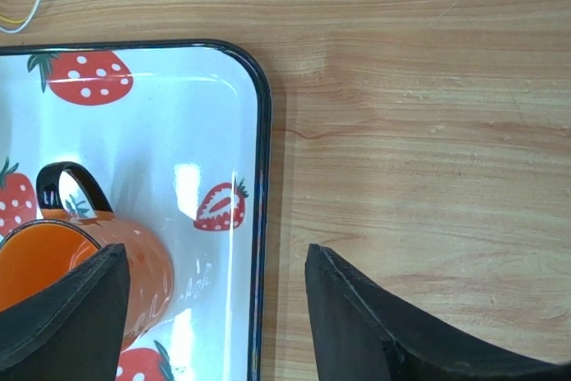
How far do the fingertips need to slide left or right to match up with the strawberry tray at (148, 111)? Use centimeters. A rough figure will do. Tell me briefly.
For the strawberry tray at (148, 111): 5 centimetres to the left.
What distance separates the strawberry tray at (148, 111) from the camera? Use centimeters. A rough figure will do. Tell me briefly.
Roughly 36 centimetres from the viewpoint.
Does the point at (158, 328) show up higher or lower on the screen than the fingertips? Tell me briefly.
The point at (158, 328) is lower in the photo.
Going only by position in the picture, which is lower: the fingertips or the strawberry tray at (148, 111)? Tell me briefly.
In the picture, the fingertips appear lower than the strawberry tray at (148, 111).
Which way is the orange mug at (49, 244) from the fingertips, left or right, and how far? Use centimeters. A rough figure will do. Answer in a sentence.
It's 10 centimetres to the left.
